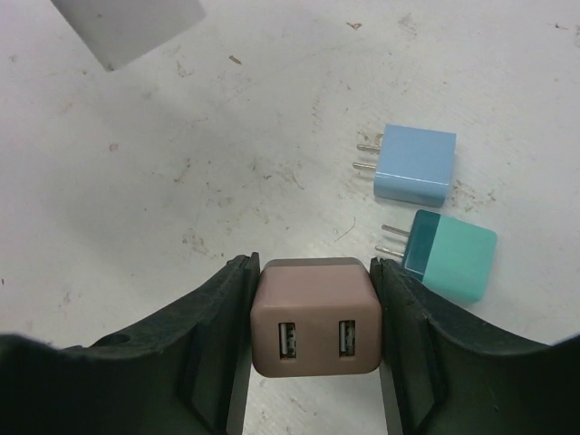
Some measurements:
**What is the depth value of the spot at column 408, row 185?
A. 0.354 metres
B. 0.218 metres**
B.

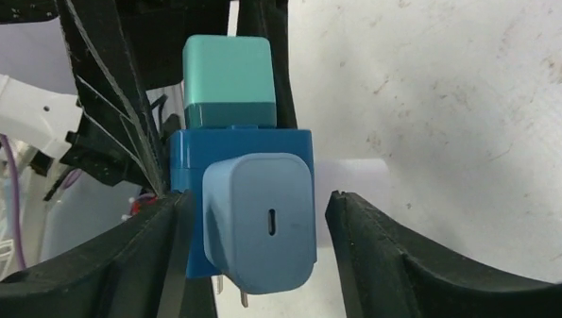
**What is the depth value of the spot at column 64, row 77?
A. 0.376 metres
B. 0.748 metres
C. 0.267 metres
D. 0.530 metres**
B.

